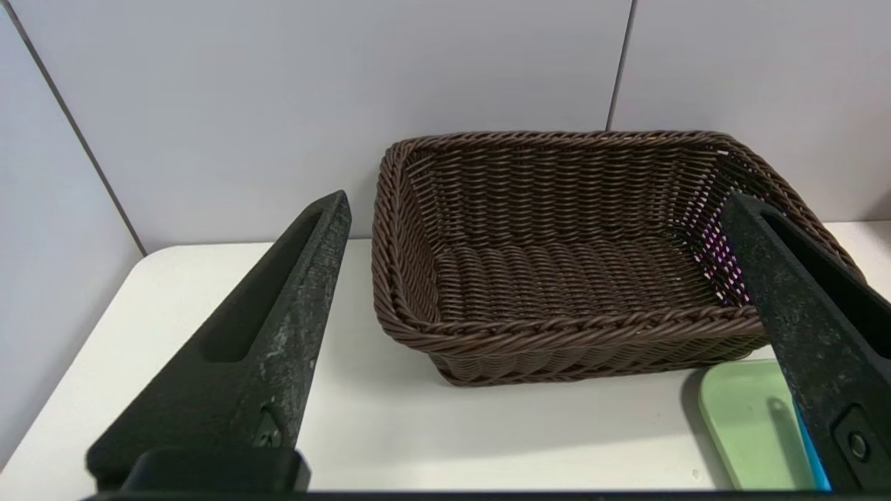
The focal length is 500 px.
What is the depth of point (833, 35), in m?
0.39
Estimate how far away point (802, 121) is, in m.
0.43
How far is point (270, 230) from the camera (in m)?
0.45
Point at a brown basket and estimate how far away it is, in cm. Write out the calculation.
Location: (555, 273)
Edges: (606, 133), (620, 374)
Apparent size = sqrt((620 - 606)**2 + (374 - 133)**2) = 241 px
Real size ~ 18.8 cm
Distance = focal length * real size / apparent size = 500 * 18.8 / 241 = 39.0 cm
